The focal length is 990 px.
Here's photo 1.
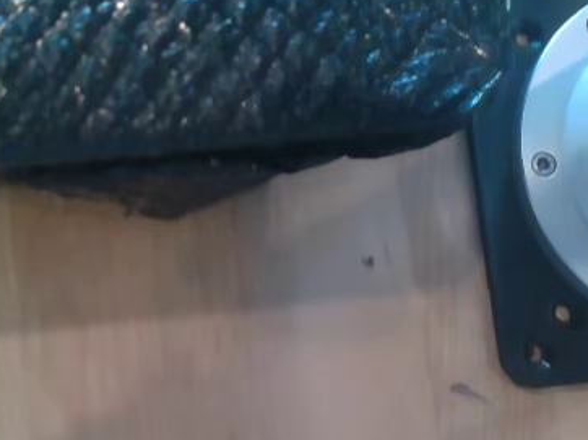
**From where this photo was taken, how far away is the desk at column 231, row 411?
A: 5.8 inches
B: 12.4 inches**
B

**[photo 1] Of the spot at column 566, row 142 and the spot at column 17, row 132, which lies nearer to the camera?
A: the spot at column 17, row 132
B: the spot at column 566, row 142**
A

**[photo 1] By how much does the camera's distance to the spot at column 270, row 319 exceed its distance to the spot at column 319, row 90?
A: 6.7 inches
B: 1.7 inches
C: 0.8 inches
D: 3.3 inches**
D

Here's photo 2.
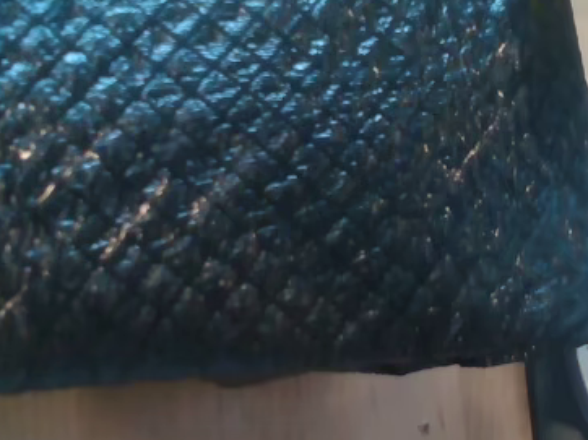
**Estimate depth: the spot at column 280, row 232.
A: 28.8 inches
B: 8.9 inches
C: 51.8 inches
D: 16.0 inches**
B

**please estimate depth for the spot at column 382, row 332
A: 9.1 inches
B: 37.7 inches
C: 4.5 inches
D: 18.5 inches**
A

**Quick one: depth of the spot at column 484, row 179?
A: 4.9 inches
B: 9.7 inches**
B

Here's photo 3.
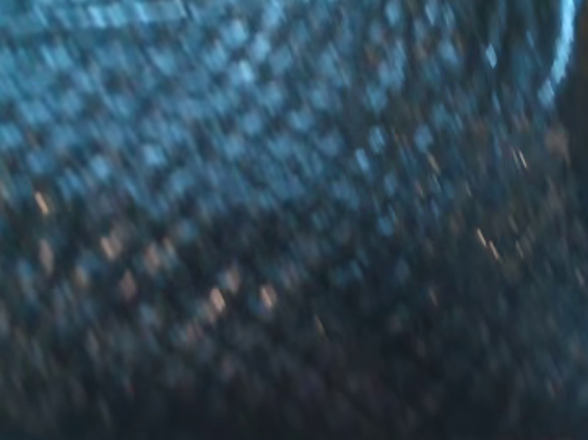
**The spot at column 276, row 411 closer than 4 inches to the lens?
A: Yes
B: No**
B

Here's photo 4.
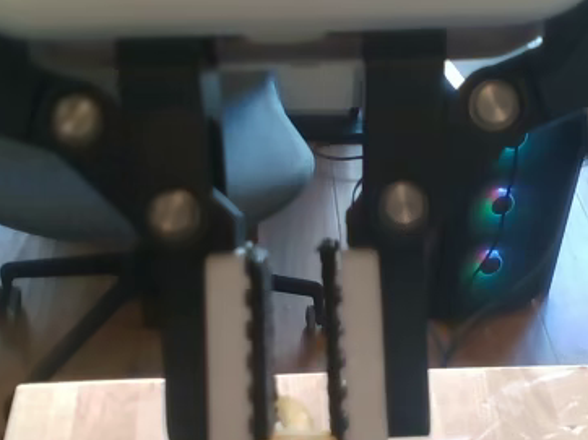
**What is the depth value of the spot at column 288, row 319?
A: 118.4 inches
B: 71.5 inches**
B

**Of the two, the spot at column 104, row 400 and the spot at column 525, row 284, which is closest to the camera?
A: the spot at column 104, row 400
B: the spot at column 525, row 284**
A

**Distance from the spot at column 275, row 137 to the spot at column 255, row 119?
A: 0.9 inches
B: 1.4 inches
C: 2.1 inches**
C

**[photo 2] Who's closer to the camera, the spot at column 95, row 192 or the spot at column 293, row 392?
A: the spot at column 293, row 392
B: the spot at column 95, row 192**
B

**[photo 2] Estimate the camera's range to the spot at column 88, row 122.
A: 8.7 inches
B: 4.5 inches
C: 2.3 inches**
A

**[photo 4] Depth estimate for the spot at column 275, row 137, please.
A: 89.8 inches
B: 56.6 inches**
B

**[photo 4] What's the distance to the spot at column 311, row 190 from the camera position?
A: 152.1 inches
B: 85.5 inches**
B

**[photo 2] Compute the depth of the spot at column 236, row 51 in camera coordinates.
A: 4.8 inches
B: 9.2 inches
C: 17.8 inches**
B

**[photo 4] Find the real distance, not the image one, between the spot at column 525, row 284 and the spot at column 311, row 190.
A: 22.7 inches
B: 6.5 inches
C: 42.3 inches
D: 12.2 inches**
A

